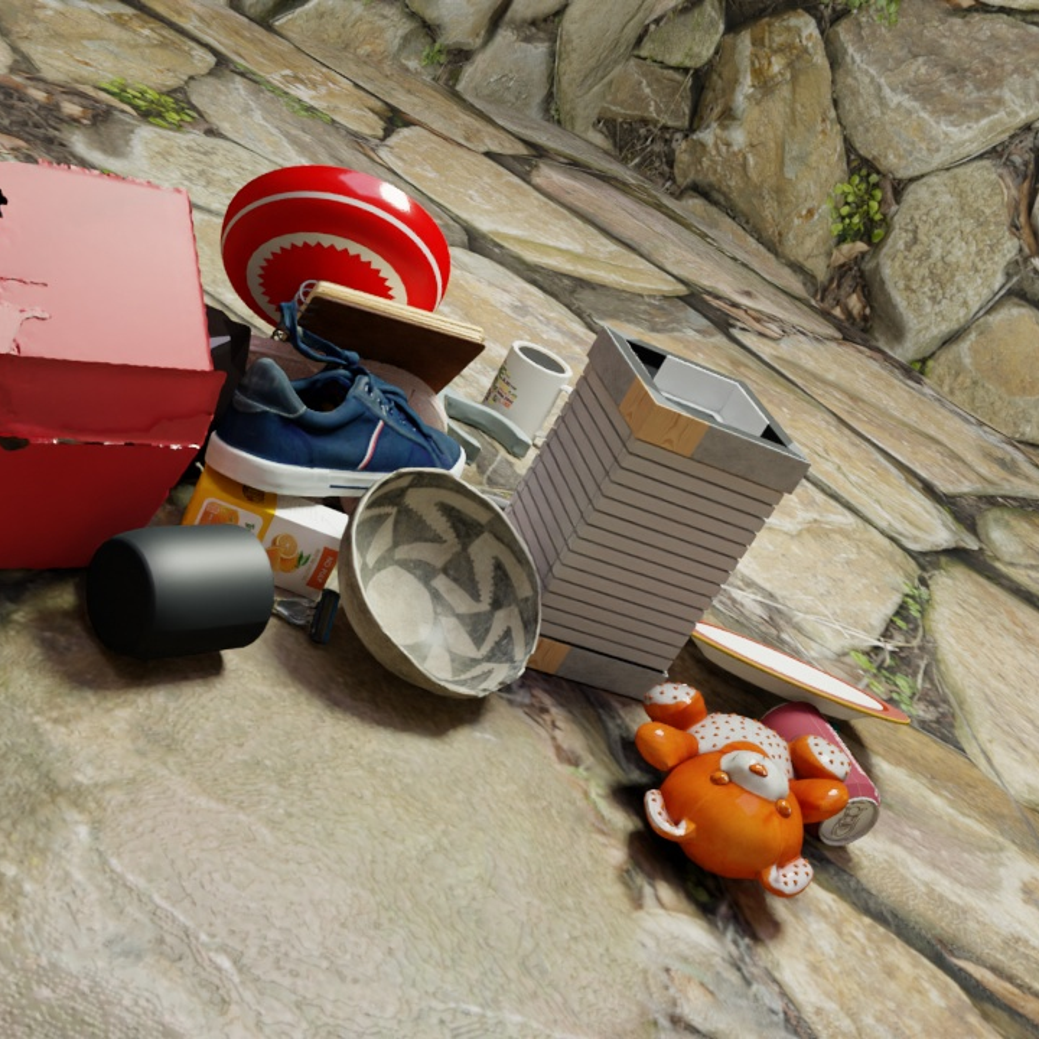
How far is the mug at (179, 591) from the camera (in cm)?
87.4
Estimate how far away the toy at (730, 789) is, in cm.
97.0
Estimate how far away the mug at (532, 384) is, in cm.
148.9
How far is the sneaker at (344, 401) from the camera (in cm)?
107.1
